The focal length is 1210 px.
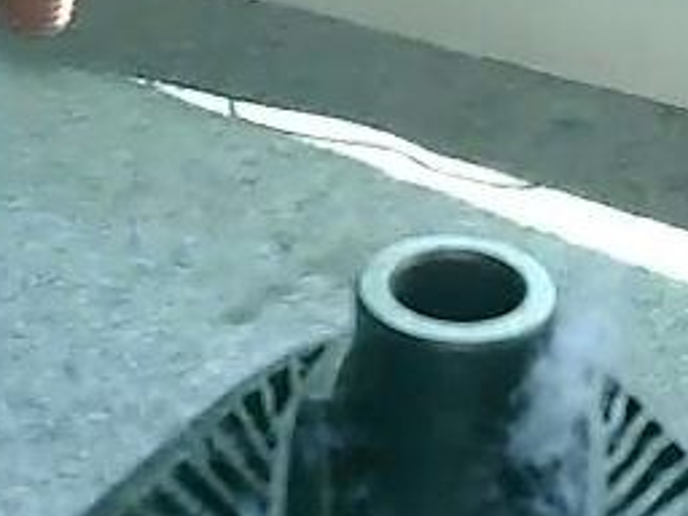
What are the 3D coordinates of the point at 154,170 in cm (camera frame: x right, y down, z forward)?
(-7.5, -3.5, 49.9)

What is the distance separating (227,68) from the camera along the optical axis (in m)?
0.585

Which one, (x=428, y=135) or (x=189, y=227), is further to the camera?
(x=428, y=135)

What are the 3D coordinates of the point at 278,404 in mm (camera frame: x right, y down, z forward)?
(-6, 13, 115)

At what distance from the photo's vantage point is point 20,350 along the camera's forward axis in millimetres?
398

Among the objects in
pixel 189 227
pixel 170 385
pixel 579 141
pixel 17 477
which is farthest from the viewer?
pixel 579 141

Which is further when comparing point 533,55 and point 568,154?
point 533,55

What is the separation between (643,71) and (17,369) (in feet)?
0.971

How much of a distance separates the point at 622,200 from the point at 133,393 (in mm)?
193

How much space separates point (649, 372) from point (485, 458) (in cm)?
26.7

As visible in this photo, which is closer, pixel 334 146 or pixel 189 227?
pixel 189 227

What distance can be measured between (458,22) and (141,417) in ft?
0.981

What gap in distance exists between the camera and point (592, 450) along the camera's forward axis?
0.106m

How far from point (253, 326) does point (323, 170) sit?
10.7 centimetres

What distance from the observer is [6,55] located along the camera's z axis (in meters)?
0.613

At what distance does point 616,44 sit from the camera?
21.04 inches

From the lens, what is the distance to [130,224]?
0.462 m

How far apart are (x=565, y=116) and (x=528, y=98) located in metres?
0.025

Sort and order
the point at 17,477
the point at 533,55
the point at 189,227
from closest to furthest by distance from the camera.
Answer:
the point at 17,477
the point at 189,227
the point at 533,55

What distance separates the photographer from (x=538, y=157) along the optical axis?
1.598ft

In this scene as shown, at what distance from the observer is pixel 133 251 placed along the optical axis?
17.49 inches

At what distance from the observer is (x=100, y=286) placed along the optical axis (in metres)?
0.426

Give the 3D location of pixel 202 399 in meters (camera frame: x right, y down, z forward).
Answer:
(-0.040, 0.040, 0.367)
